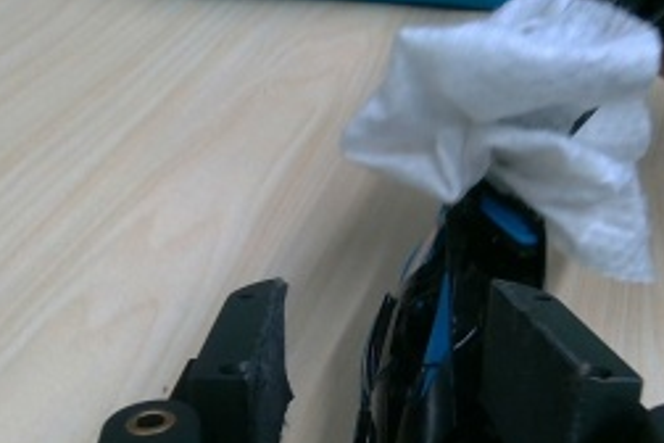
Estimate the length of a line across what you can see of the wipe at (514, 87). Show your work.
True size ~ 5.6 cm
Edges: (399, 35), (646, 147)
Apparent size = sqrt((646 - 399)**2 + (147 - 35)**2) = 271 px
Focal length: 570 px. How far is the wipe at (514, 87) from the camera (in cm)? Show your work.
Distance = focal length * true size / apparent size = 570 * 5.6 / 271 = 11.8 cm
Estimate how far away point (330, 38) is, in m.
0.277
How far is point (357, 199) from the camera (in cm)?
22.3
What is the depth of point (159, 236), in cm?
20.4
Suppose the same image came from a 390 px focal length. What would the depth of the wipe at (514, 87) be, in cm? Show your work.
Distance = focal length * true size / apparent size = 390 * 5.6 / 271 = 8.1 cm
